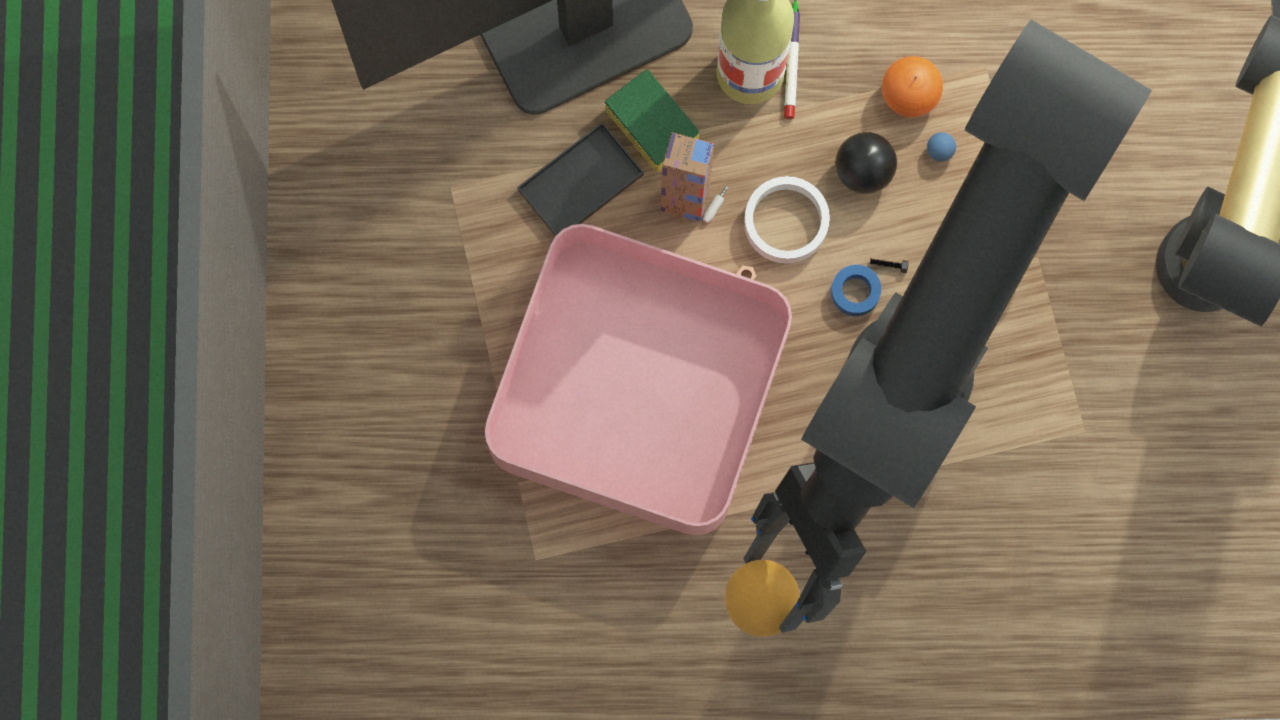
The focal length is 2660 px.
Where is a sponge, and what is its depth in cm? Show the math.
Pixel: (648, 117)
Endpoints: (628, 138), (674, 101)
Span in the image = sqrt((674 - 628)^2 + (138 - 101)^2) = 59 px
Actual span: about 6.6 cm
Depth = focal length * actual span / span in the image = 2660 * 6.6 / 59 = 297.6 cm
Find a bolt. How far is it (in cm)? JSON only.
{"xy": [891, 264], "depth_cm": 292.2}
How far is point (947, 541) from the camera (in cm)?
287.1
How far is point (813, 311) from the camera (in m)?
2.920
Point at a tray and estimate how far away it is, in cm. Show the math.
Pixel: (580, 180)
Endpoints: (537, 214), (623, 147)
Span in the image = sqrt((623 - 537)^2 + (214 - 147)^2) = 109 px
Actual span: about 12.2 cm
Depth = focal length * actual span / span in the image = 2660 * 12.2 / 109 = 297.7 cm
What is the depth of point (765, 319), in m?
2.915
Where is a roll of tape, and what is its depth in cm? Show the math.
Pixel: (858, 274)
Endpoints: (831, 290), (881, 290)
Span in the image = 881 - 831 = 50 px
Actual span: about 5.5 cm
Depth = focal length * actual span / span in the image = 2660 * 5.5 / 50 = 292.6 cm
